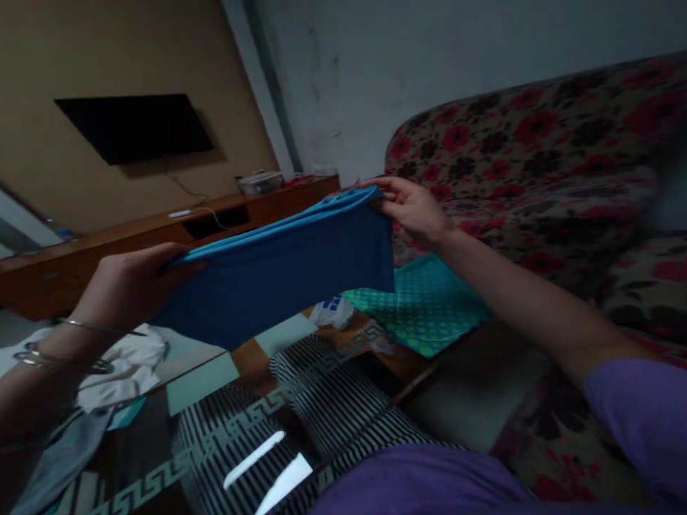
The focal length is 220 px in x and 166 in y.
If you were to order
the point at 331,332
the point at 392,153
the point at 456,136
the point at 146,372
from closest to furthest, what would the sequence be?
the point at 146,372, the point at 331,332, the point at 456,136, the point at 392,153

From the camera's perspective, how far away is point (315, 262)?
0.296 metres

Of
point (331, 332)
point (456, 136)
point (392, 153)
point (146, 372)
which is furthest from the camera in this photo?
point (392, 153)

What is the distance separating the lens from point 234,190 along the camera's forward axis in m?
1.916

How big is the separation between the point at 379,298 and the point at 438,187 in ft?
3.711

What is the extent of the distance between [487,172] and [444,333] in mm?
1153

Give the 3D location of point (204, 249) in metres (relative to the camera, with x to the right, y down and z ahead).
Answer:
(-0.138, -0.010, 0.210)

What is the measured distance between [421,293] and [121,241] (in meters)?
1.633

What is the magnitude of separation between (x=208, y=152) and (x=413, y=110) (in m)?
1.567

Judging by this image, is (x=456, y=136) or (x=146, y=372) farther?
(x=456, y=136)

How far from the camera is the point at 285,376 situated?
47.3 cm

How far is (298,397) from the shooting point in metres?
0.428

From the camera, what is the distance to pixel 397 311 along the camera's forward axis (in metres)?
0.482

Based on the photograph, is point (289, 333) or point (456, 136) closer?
point (289, 333)

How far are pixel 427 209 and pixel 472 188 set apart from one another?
1189 millimetres

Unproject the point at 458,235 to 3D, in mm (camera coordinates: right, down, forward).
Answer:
(126, -32, 262)

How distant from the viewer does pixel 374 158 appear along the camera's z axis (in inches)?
74.54

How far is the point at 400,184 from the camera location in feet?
0.932

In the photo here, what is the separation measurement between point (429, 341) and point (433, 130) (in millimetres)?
1414

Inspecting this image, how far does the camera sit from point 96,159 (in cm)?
128.5

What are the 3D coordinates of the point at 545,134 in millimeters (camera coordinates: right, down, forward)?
(786, -638, 986)

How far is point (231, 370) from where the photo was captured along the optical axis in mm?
395
